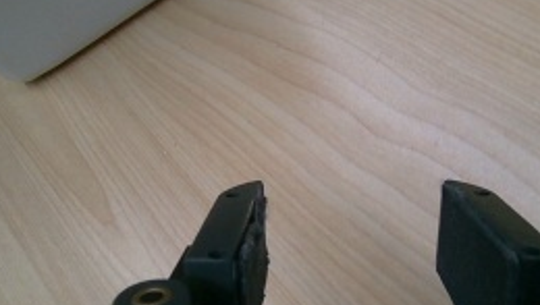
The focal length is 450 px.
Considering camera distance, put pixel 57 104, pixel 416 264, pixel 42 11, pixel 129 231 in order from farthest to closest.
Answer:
pixel 57 104, pixel 42 11, pixel 129 231, pixel 416 264

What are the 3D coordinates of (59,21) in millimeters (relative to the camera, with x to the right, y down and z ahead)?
(-102, -64, 236)

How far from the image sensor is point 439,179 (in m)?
0.170

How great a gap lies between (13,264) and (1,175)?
5.1cm

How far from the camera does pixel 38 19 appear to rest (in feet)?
0.754

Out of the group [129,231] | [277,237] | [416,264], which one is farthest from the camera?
[129,231]

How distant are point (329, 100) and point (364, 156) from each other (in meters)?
0.032

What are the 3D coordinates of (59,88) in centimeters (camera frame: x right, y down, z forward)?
(-11.1, -3.4, 25.4)

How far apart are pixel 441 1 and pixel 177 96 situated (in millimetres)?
132

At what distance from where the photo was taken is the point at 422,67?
0.194 metres

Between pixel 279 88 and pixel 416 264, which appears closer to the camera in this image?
pixel 416 264

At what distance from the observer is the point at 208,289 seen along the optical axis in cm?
7.2

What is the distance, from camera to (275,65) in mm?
218

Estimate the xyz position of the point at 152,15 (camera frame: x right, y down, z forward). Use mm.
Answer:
(-63, -74, 258)

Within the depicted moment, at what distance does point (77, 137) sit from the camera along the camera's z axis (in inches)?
9.24

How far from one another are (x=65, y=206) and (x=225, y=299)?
0.558 feet

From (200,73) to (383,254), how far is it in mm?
126

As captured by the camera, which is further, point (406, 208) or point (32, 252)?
point (32, 252)

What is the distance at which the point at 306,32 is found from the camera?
0.727 feet

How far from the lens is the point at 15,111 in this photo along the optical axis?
25.6 centimetres

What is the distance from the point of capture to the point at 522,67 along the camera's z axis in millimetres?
180

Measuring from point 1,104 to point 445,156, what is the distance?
234mm

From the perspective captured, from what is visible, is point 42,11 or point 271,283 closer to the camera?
point 271,283
